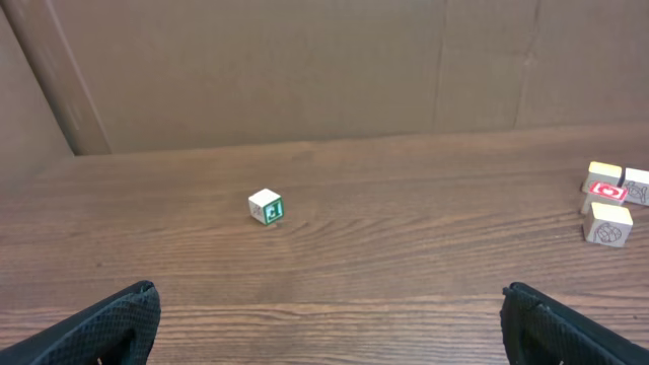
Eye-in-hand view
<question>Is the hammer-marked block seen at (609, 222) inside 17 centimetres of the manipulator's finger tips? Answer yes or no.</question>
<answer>No</answer>
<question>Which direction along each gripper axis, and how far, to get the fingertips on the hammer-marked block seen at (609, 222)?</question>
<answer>Right 27.5 centimetres, down 10.0 centimetres, forward 19.7 centimetres</answer>
